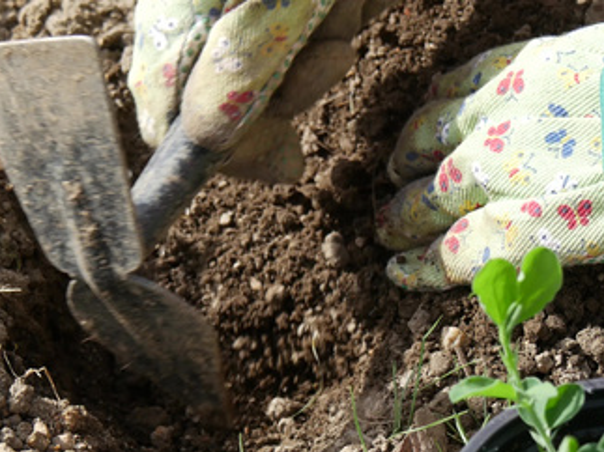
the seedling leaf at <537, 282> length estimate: 31 millimeters
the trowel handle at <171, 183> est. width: 26 millimeters
